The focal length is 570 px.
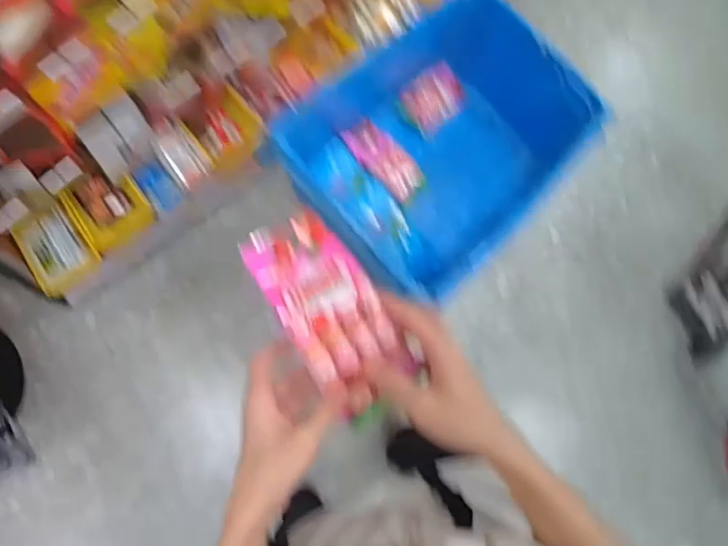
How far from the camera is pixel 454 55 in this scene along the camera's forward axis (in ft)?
3.94

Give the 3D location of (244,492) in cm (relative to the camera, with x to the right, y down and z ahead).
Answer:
(-9.0, 18.3, 43.7)

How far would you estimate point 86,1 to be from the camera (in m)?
0.75

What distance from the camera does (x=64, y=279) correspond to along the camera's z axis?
1266 mm

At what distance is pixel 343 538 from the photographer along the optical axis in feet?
1.77

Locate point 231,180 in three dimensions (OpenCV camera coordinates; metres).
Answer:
(-0.345, -0.244, 1.445)

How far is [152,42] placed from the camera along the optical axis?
963mm

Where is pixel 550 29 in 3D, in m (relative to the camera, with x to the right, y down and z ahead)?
(0.686, -0.806, 1.764)

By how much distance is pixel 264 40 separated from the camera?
1.17 metres

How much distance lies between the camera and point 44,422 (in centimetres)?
135.7

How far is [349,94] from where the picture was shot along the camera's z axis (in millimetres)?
1095

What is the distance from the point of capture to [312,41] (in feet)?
4.69
